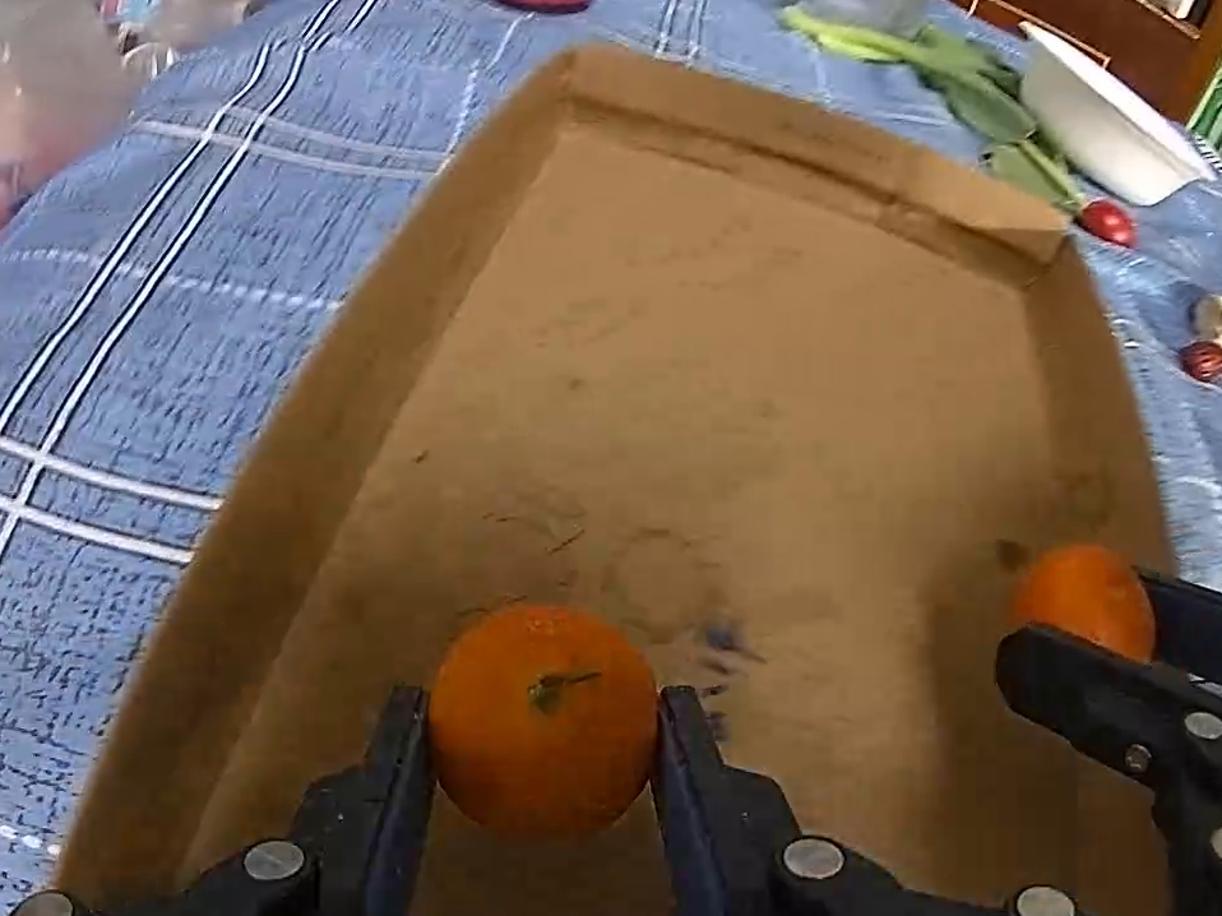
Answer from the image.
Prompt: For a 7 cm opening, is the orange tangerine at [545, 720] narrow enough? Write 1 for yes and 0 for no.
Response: 1

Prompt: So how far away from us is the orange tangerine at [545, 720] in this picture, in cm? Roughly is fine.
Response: 10 cm or so.

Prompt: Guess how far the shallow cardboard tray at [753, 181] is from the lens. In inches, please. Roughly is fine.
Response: It's roughly 11 in from the lens.

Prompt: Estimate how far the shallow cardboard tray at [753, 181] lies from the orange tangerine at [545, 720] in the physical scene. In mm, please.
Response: Straight line: 238 mm.

